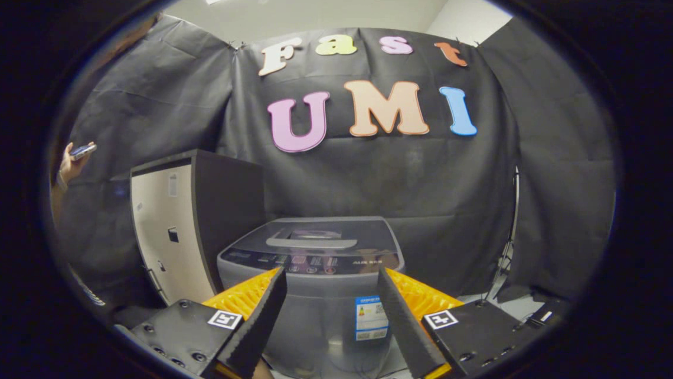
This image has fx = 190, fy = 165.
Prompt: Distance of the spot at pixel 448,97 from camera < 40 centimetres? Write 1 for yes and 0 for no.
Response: 0

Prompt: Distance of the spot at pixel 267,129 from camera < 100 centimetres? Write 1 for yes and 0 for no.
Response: 1

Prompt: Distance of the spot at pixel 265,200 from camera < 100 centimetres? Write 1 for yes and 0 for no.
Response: 1

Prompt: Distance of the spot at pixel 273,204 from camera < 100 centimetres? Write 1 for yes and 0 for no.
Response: 1

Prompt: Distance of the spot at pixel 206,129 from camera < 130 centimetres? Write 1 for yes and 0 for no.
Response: 1

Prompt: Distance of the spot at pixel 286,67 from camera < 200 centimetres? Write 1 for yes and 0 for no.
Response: 1

